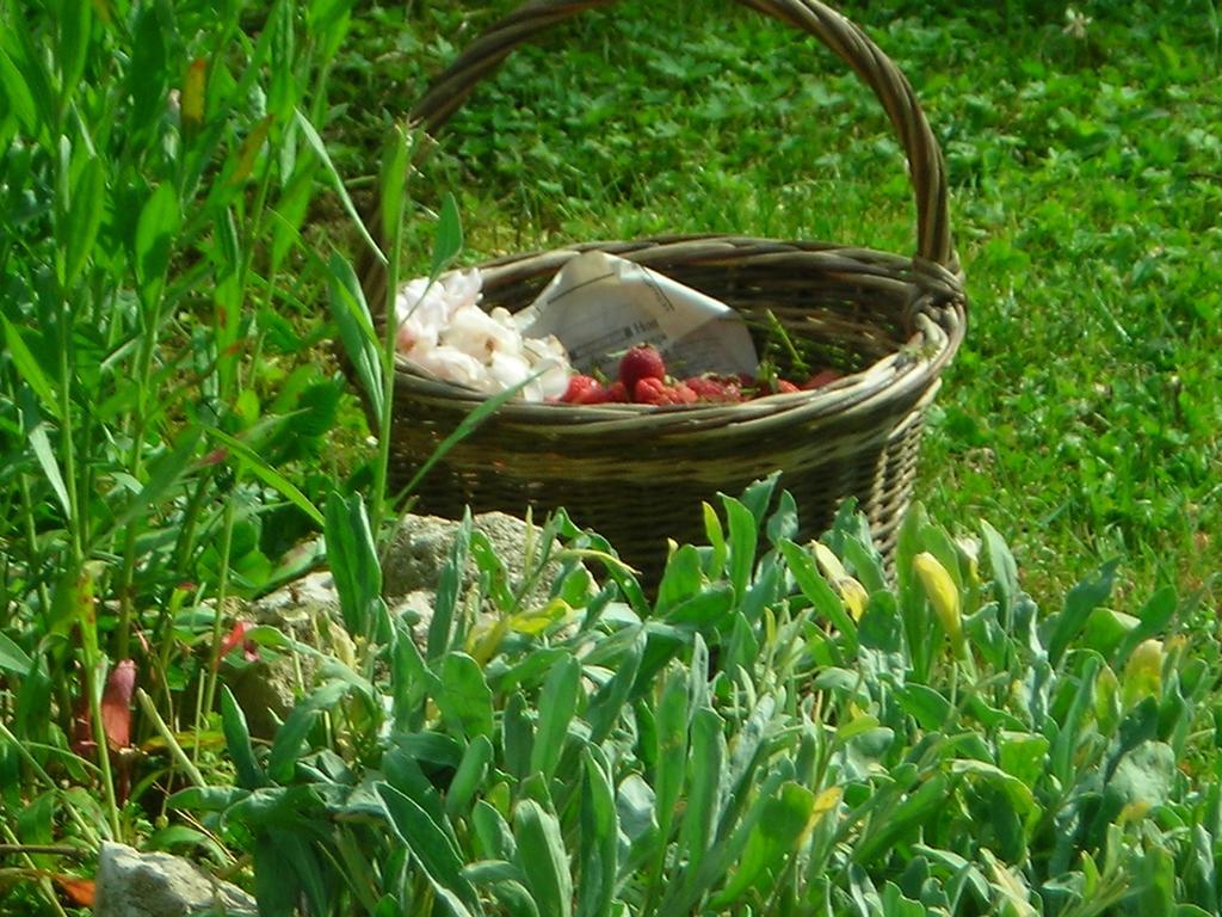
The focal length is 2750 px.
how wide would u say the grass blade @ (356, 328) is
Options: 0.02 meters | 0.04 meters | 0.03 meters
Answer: 0.02 meters
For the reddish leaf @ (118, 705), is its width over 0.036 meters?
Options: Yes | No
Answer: No
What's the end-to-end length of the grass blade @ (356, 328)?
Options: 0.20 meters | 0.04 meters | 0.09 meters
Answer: 0.09 meters
